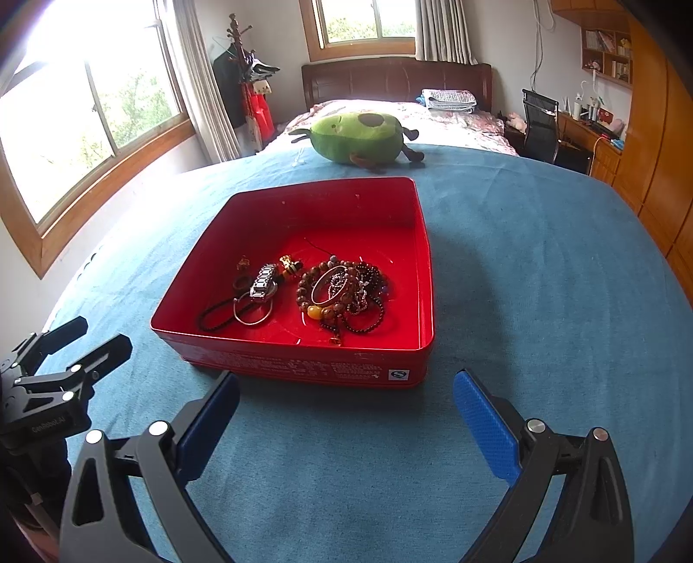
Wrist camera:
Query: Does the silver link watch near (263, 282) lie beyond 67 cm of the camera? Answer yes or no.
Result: No
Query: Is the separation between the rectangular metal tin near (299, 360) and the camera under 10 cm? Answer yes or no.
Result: No
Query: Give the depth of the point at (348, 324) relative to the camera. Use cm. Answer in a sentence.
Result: It's about 25.1 cm away.
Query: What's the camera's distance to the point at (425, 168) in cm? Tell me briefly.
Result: 43.7 cm.
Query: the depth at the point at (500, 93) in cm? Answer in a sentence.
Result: It's about 164.5 cm away.
